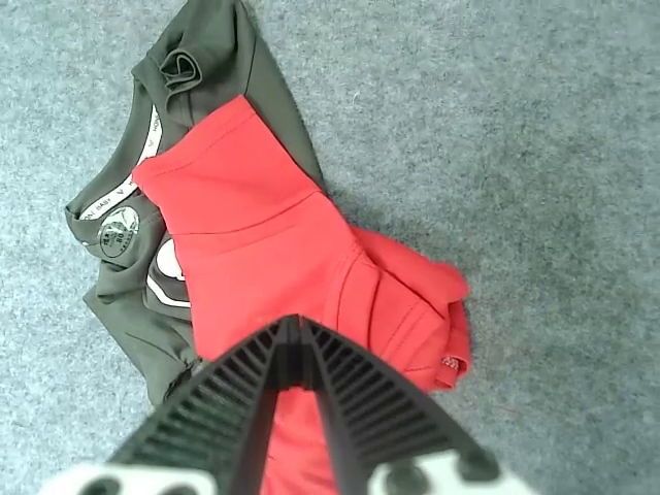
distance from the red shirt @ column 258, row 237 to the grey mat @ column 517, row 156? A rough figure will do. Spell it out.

one hundred seventy-three millimetres

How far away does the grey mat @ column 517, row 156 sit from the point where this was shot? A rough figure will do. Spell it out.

three hundred one millimetres

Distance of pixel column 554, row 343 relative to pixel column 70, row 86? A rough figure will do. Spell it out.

three hundred eighty-five millimetres

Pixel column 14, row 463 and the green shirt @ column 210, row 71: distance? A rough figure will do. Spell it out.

three hundred one millimetres

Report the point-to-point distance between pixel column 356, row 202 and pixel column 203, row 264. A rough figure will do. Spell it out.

one hundred six millimetres

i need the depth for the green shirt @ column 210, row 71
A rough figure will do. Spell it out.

three hundred fourteen millimetres

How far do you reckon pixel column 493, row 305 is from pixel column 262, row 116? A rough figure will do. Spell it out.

one hundred ninety-eight millimetres

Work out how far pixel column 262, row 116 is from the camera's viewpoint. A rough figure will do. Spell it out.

three hundred twenty-two millimetres

